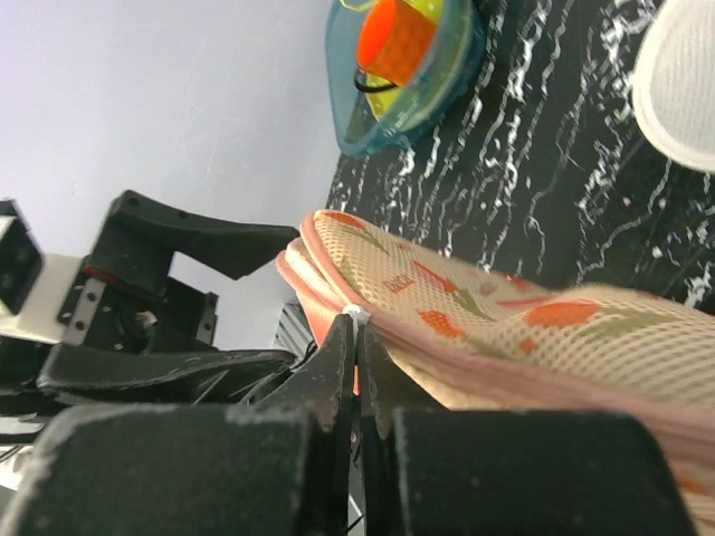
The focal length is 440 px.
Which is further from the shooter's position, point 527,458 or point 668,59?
point 668,59

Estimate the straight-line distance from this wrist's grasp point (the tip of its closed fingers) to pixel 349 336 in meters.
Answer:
0.028

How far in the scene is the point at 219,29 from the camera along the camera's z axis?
0.712 meters

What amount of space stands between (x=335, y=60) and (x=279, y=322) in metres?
0.524

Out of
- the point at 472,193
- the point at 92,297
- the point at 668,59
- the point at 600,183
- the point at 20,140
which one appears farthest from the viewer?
the point at 20,140

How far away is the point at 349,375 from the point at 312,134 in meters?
0.795

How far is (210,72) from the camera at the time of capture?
0.730 m

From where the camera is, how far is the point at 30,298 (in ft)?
0.791

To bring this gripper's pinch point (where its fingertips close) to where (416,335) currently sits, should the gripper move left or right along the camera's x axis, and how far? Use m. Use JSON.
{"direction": "right", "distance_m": 0.020}

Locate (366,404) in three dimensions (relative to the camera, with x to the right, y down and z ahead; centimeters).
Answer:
(0.1, 2.4, 7.8)

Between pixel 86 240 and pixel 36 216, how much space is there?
0.079 meters

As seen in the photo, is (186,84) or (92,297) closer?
(92,297)

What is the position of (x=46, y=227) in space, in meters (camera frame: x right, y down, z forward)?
(-0.517, -0.075, 0.709)

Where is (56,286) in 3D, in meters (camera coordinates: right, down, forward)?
(-0.178, 0.008, 0.252)

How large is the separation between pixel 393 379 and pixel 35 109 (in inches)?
31.39

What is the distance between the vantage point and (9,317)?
230 mm

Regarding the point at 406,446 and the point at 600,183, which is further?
the point at 600,183

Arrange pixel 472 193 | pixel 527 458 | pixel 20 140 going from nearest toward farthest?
1. pixel 527 458
2. pixel 472 193
3. pixel 20 140

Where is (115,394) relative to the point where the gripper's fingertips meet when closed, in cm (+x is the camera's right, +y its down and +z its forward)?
(-12.7, 4.4, 7.8)

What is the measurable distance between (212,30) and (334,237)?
0.682 metres

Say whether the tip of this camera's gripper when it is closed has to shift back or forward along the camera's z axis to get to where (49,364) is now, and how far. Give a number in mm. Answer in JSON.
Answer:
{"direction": "forward", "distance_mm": 73}

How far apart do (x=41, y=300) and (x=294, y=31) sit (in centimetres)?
67.8

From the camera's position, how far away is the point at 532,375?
0.442 ft

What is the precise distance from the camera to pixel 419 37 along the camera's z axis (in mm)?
508

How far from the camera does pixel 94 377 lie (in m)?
0.223

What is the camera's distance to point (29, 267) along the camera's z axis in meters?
0.239

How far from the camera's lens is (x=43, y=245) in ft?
2.349
